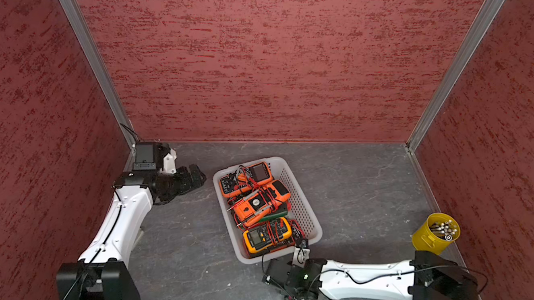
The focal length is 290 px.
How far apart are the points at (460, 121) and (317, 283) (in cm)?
80.1
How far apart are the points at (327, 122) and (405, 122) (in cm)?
32.3
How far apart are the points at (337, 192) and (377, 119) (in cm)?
36.1
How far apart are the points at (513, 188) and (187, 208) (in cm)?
97.1
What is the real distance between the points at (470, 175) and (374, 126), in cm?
39.0
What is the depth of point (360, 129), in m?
1.209
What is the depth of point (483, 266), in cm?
87.4
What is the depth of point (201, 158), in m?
1.185
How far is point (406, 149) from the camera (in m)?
1.257
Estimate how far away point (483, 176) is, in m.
0.880
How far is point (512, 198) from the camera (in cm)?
77.8
